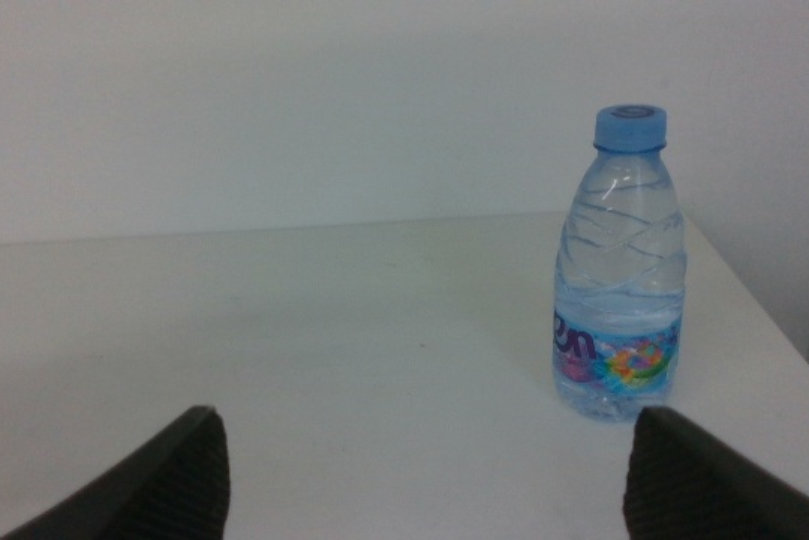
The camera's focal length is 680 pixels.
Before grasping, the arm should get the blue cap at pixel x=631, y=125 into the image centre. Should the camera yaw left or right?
Right
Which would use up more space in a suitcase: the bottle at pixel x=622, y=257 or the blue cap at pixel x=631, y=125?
The bottle
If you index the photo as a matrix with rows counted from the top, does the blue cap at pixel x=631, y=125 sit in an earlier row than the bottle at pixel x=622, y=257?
Yes
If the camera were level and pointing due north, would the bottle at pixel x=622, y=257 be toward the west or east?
East
